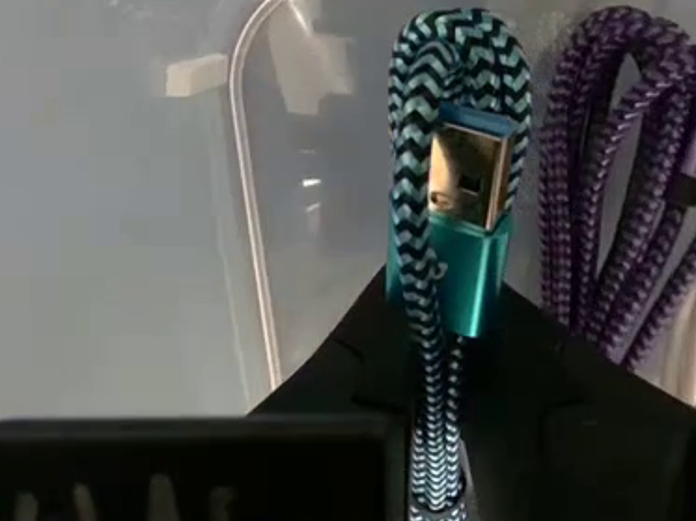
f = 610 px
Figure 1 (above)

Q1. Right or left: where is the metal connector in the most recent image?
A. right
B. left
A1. A.

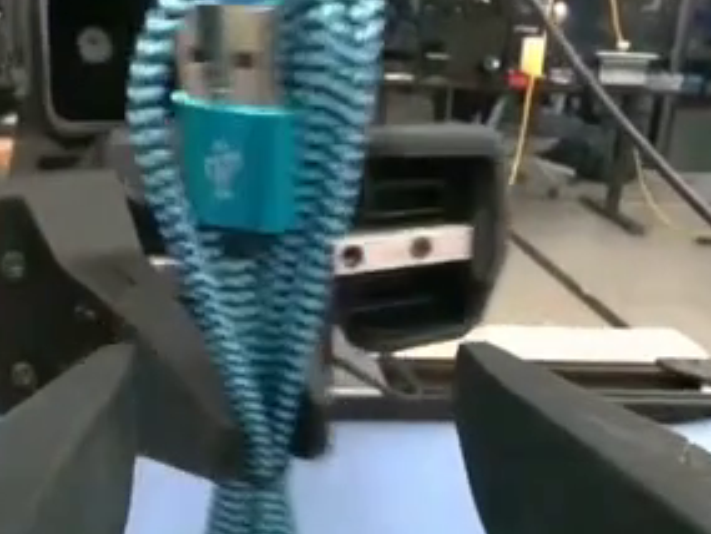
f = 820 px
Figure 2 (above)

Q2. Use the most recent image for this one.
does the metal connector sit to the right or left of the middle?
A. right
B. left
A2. B.

